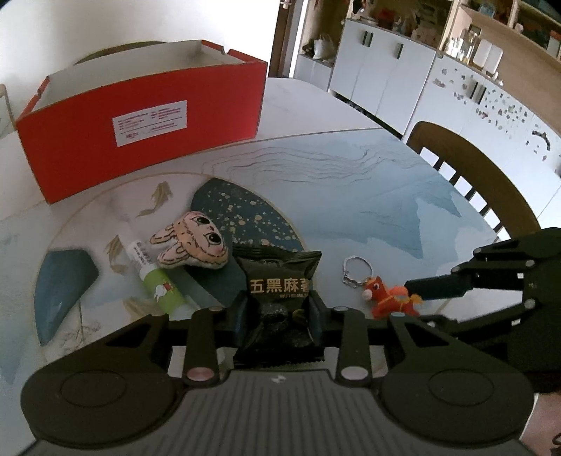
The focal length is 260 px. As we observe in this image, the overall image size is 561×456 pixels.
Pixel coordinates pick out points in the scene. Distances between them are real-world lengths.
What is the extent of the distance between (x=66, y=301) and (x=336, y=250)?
0.239m

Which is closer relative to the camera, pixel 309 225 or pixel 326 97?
pixel 309 225

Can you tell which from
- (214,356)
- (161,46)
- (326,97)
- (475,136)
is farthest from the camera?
(475,136)

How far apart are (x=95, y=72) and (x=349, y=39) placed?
7.925 feet

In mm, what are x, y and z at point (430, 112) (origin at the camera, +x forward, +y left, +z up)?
(1583, -1154, 906)

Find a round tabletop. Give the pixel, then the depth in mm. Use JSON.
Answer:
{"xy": [351, 182], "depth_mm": 306}

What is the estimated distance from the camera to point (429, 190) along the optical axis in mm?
334

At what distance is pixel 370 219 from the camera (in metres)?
0.268

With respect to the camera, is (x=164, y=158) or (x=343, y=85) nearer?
(x=164, y=158)

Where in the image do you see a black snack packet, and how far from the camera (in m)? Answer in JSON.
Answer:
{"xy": [281, 291], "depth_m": 0.144}

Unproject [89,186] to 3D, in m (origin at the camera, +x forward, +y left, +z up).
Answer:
(0.235, 0.209, 0.051)

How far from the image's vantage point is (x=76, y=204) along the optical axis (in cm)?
21.8

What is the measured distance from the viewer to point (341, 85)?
2.231 metres

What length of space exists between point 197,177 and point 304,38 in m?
3.063

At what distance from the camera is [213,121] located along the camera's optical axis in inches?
11.01

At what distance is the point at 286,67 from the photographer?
270.4 cm

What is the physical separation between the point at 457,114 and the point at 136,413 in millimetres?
2075

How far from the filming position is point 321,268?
217 mm

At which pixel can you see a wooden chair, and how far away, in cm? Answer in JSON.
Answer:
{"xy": [473, 175], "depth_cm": 46.2}

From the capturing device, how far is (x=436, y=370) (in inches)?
2.07

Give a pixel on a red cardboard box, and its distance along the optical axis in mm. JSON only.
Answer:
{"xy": [140, 130], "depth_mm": 231}
